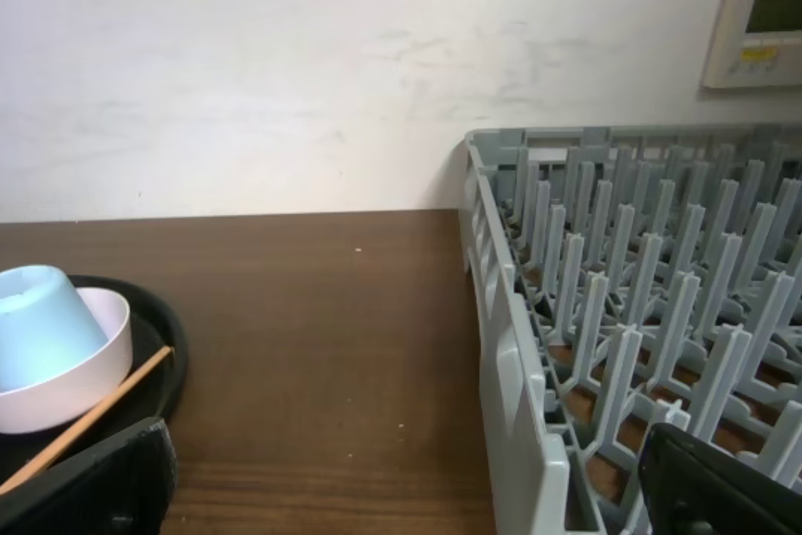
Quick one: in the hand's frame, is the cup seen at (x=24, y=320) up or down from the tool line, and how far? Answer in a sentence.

The TCP, moving up or down in the gripper's own frame to center on the cup seen at (x=24, y=320), needs to go 95 mm down.

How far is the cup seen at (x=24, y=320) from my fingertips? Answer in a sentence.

The cup seen at (x=24, y=320) is located 338 mm from the end effector's fingertips.

